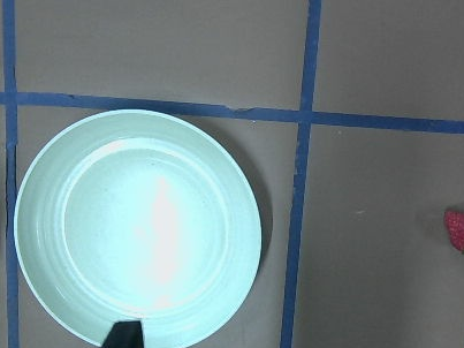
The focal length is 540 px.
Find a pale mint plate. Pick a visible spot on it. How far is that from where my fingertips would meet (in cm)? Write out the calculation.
Where the fingertips would meet: pixel (304, 331), depth ≈ 15.9 cm
Pale mint plate: pixel (137, 214), depth ≈ 43.9 cm
Ahead = object depth - fingertip depth = 43.9 - 15.9 = 28.0 cm
Right of the fingertips ≈ -11.6 cm
Down from the fingertips ≈ -2.7 cm
Straight-line distance = √(ahead² + right² + down²) = √(28.0² + (-11.6)² + (-2.7)²) = 30.4 cm
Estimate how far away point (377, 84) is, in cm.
41.7
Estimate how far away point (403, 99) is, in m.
0.42
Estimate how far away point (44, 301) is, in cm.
43.6
